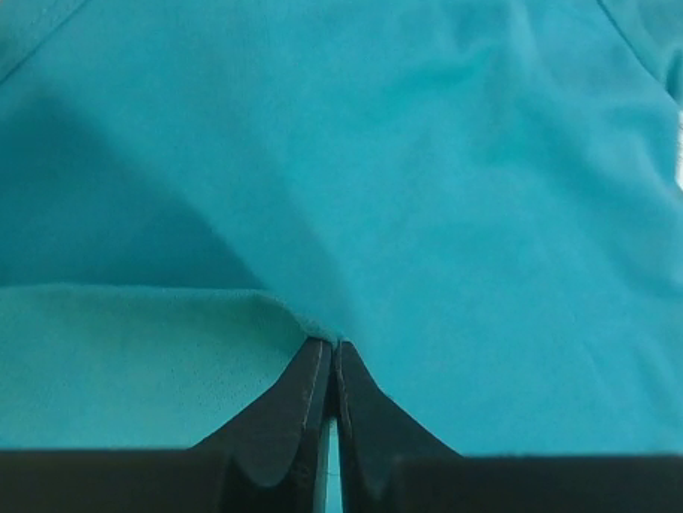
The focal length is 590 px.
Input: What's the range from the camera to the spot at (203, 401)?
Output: About 20.5 cm.
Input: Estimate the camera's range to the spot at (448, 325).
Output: About 28.7 cm.
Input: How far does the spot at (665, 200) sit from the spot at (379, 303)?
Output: About 17.5 cm.
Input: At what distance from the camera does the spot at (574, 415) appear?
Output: About 36.5 cm.
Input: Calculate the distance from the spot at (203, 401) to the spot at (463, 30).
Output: About 17.2 cm.
